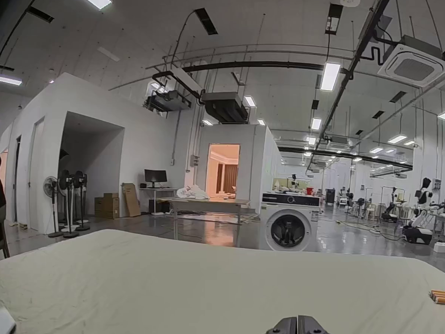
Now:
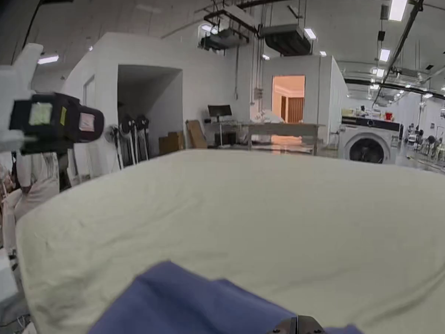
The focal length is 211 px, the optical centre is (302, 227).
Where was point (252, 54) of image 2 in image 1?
[193, 120]
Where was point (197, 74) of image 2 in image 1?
[138, 134]
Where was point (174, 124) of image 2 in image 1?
[111, 184]
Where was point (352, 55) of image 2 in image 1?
[287, 123]
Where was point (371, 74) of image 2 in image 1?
[304, 141]
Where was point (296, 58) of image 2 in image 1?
[233, 127]
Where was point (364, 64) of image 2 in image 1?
[298, 133]
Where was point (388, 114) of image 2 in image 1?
[309, 188]
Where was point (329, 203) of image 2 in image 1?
[203, 324]
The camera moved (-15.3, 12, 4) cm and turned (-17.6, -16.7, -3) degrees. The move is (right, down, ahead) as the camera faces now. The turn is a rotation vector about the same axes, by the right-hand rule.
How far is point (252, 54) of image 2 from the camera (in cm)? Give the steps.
Match in image 1: (193, 120)
Lens distortion: too large to triangulate
Depth ≈ 503.4 cm
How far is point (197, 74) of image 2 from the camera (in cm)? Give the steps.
Match in image 1: (138, 134)
Lens distortion: too large to triangulate
Depth ≈ 431.9 cm
